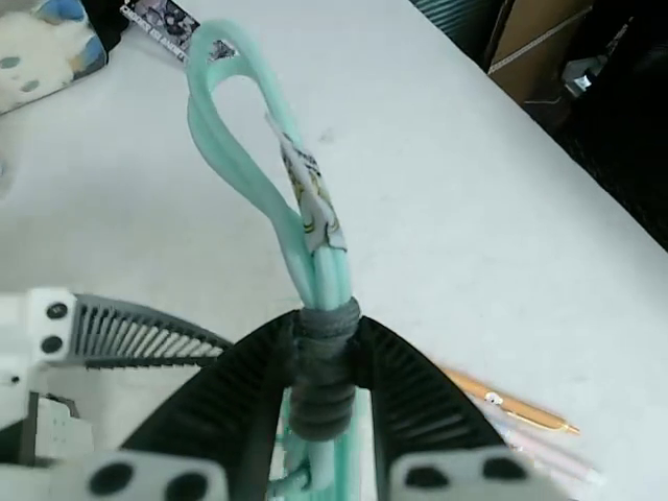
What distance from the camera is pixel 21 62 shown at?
1.235 ft

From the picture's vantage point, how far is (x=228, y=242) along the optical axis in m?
0.395

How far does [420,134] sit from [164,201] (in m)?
0.253

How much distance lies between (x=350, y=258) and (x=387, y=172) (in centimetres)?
9.9

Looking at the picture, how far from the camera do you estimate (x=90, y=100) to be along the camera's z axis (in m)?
0.429

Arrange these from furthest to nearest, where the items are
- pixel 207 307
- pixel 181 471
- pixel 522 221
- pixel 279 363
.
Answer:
pixel 522 221
pixel 207 307
pixel 279 363
pixel 181 471

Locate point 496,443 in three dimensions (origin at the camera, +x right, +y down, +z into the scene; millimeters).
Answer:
(27, 35, 86)

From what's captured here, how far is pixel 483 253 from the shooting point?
0.431m

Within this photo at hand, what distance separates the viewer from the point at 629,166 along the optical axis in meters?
0.598

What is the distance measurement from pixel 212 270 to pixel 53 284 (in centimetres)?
11.6

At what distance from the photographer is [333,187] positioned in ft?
1.426

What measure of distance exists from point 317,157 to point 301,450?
34.2 centimetres

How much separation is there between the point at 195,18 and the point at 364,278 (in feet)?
1.076

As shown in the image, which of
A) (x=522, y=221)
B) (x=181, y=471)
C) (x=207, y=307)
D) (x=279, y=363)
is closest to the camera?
(x=181, y=471)

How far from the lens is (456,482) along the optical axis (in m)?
0.074

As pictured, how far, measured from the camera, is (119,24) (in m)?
0.444

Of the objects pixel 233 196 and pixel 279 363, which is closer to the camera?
pixel 279 363

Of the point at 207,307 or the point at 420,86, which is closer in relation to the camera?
the point at 207,307

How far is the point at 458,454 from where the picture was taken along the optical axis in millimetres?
80

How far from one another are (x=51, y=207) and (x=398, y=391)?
0.380 m

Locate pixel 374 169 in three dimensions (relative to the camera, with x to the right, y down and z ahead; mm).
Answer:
(28, -78, 449)

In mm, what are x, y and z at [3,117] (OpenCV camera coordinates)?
(-296, -116, 407)

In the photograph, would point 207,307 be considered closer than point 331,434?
No
